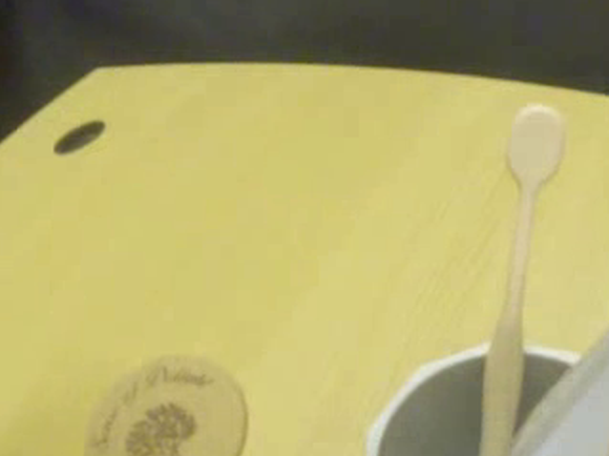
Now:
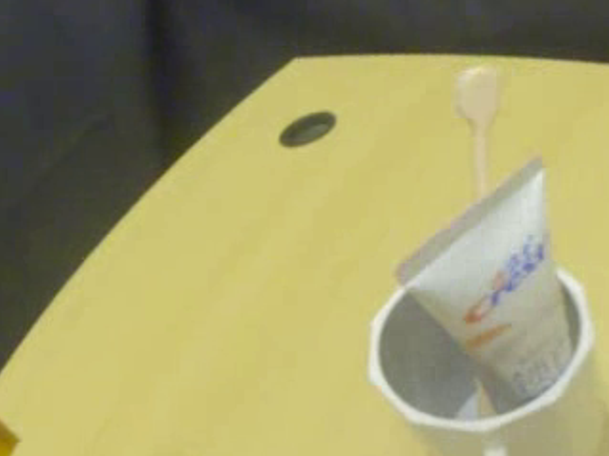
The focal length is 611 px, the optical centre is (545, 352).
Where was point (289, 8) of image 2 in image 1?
[112, 18]
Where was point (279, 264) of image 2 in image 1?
[32, 256]
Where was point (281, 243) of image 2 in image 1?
[38, 237]
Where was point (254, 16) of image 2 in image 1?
[83, 26]
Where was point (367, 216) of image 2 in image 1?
[108, 210]
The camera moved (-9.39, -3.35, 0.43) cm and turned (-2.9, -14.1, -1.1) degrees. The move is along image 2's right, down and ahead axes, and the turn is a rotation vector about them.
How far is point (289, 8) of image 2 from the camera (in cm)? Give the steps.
In image 1: (112, 18)
Lens distortion: too large to triangulate
Depth by eye ≈ 63.7 cm
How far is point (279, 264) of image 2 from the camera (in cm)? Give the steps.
In image 1: (32, 256)
Lens distortion: too large to triangulate
Depth by eye ≈ 38.4 cm
